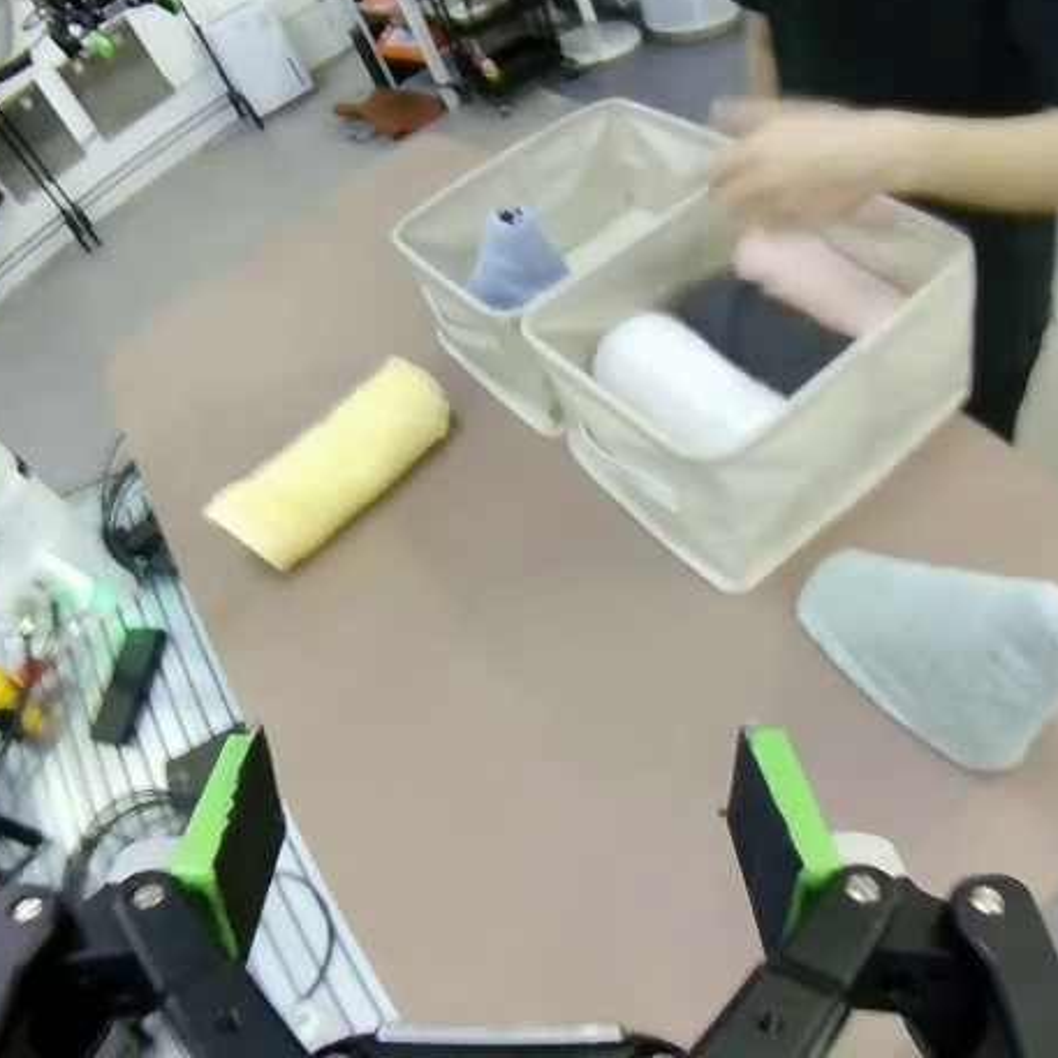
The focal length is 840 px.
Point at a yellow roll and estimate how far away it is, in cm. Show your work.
Pixel: (288, 508)
Endpoints: (242, 540), (438, 389)
Apparent span = sqrt((438 - 242)**2 + (540 - 389)**2) = 247 px
Real span ~ 21.4 cm
Depth = focal length * real span / apparent span = 840 * 21.4 / 247 = 72.8 cm
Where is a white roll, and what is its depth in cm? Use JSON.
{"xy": [654, 362], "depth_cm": 61.5}
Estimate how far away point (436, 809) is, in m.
0.561
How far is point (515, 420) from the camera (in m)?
0.748
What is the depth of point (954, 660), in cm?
37.7
